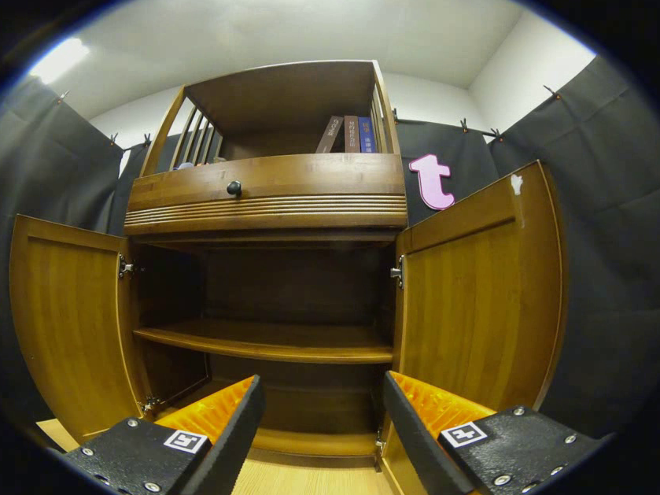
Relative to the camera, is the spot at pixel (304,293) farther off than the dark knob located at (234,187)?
yes

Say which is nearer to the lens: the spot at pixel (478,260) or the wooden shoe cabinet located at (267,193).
spot at pixel (478,260)

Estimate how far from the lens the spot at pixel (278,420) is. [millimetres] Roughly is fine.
530

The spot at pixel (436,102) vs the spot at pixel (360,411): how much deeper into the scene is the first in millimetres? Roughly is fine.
1069

